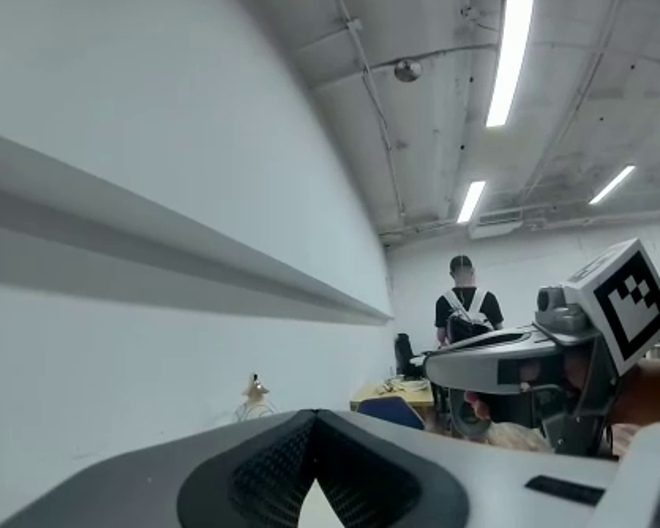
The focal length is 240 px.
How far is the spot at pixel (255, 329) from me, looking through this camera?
802 mm.
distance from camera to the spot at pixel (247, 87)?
738 mm.
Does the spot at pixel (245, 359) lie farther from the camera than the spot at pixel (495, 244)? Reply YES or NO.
NO.
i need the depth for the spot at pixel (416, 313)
4762 mm.
